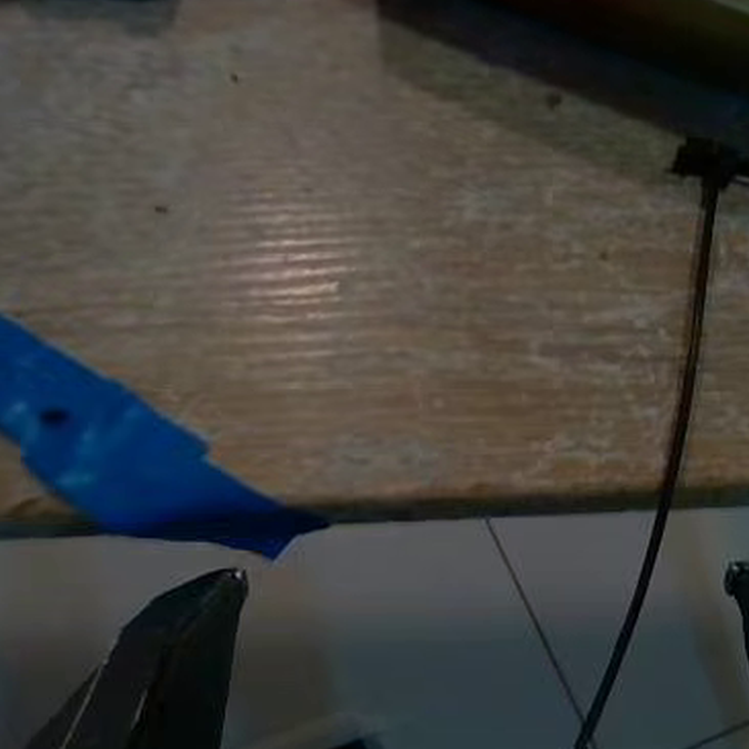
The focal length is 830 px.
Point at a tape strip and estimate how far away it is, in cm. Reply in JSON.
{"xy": [131, 469], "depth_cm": 13.7}
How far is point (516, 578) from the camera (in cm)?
88.2
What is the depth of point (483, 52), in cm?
18.8
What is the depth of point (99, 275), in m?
0.158
